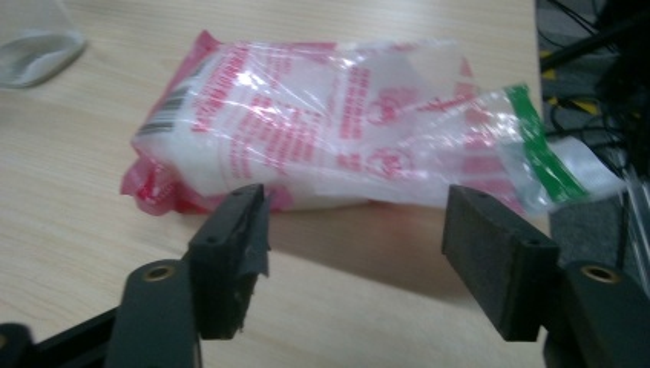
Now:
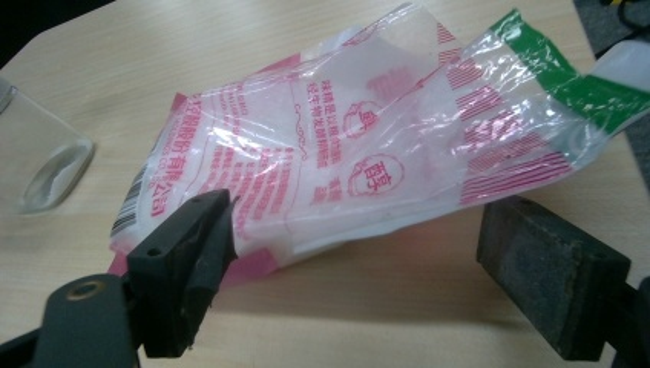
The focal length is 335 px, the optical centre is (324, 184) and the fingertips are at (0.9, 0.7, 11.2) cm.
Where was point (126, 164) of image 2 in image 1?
[122, 74]
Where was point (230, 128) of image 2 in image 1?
[269, 80]
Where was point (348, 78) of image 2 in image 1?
[383, 74]
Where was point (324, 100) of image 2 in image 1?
[359, 84]
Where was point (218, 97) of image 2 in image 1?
[266, 51]
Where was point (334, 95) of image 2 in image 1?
[368, 84]
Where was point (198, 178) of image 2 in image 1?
[238, 113]
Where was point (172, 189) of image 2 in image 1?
[215, 115]
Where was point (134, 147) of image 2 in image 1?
[133, 61]
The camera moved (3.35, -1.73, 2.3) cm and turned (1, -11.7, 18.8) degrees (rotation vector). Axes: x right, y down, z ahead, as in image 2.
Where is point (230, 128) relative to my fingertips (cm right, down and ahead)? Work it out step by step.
In image 1: (269, 80)
Lens distortion: small
With the camera's turn undone = (269, 80) rotated by (-1, 11.7, -18.8) degrees = (308, 100)
Shift in x = 308 − 230 = 78 px
Pixels from centre = 308 − 324 = -16 px
Depth = (focal length × move right − pixels from centre × move ahead) / shift = (335 × 3.35 − (-16) × 2.3) / 78 = (1122.25 − (-36.8)) / 78 = 1159.05 / 78 = 14.9 cm
Right of the camera = (x − centre x) × depth / focal length = (230 − 324) × 14.9 / 335 = -4.2 cm
Down from the camera = (y − centre y) × depth / focal length = (128 − 184) × 14.9 / 335 = -2.5 cm
Offset = (right, down, depth) − fingertips = (-4.2, -2.5, 14.9) − (0.9, 0.7, 11.2) = (-5.1, -3.2, 3.7) cm
Between the fingers? no
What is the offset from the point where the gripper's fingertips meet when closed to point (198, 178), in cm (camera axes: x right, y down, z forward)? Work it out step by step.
In image 1: (238, 113)
Lens distortion: small
With the camera's turn undone = (238, 113) rotated by (-1, 11.7, -18.8) degrees = (291, 141)
Shift in x = 291 − 198 = 93 px
Pixels from centre = 291 − 324 = -33 px
Depth = (focal length × move right − pixels from centre × move ahead) / shift = (335 × 3.35 − (-33) × 2.3) / 93 = (1122.25 − (-75.9)) / 93 = 1198.15 / 93 = 12.9 cm
Right of the camera = (x − centre x) × depth / focal length = (198 − 324) × 12.9 / 335 = -4.9 cm
Down from the camera = (y − centre y) × depth / focal length = (178 − 184) × 12.9 / 335 = -0.2 cm
Offset = (right, down, depth) − fingertips = (-4.9, -0.2, 12.9) − (0.9, 0.7, 11.2) = (-5.8, -0.9, 1.7) cm
Between the fingers? no
